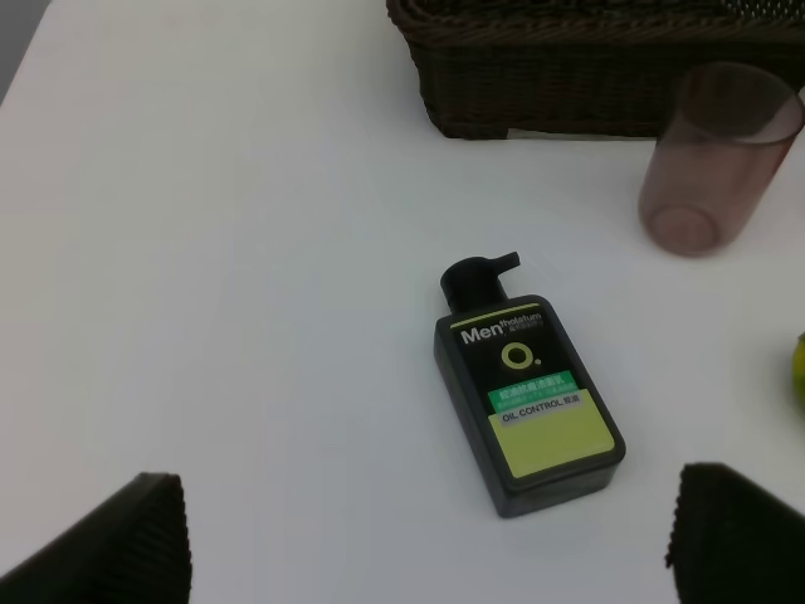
> State the distance between the gripper fingertips and the dark green pump bottle near (528,397).
10.3 inches
> What's the distance between the gripper's fingertips and the pink-purple cup near (716,156)?
13.4 inches
